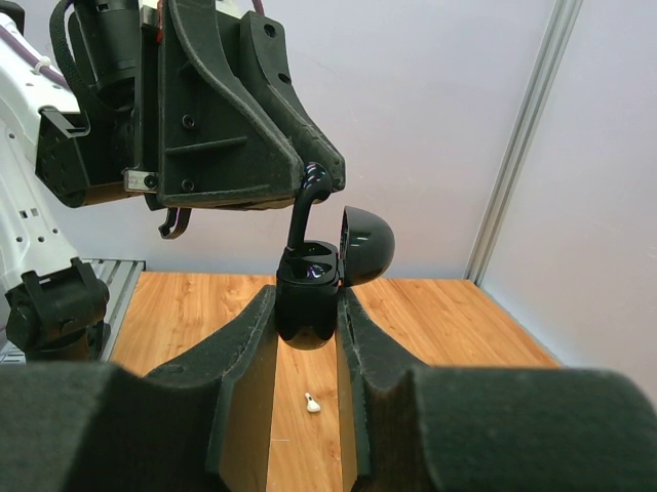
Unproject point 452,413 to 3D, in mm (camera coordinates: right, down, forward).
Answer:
(10, 14, 32)

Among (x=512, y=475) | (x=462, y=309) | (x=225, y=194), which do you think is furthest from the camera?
(x=462, y=309)

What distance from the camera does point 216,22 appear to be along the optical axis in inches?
7.22

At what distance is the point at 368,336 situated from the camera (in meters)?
0.094

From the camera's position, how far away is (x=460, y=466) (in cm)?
2.9

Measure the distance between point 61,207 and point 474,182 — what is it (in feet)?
2.646

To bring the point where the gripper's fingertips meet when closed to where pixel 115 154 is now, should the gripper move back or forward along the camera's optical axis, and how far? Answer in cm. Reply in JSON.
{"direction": "forward", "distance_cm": 12.9}

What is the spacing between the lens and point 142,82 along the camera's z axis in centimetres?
19.0

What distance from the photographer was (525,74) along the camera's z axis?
77.9cm

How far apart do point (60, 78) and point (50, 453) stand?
39.7 centimetres

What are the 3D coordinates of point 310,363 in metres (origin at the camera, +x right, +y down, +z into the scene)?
(-0.022, 0.176, 0.584)

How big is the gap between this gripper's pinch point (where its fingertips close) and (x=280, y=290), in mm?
25

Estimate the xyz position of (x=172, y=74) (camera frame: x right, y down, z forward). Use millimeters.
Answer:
(-69, -76, 178)

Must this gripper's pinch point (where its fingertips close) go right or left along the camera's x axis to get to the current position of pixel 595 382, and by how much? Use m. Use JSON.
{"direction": "right", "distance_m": 0.029}

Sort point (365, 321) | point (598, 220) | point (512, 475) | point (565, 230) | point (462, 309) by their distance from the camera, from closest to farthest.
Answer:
point (512, 475), point (365, 321), point (598, 220), point (565, 230), point (462, 309)

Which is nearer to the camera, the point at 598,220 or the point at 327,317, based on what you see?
the point at 327,317

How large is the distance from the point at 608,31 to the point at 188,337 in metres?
0.832

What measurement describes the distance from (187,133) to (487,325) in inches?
28.07

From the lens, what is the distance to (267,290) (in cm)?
13.7

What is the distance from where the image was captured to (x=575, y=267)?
2.276 feet

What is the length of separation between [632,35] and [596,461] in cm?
81.0

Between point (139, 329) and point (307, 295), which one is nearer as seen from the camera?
point (307, 295)

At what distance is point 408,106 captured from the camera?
75.6 cm

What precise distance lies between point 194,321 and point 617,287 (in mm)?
666

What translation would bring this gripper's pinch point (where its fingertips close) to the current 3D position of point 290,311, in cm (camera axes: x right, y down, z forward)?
(-0.5, 0.2, -2.5)

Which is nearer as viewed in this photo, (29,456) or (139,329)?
(29,456)

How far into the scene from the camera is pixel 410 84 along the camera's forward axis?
2.427ft
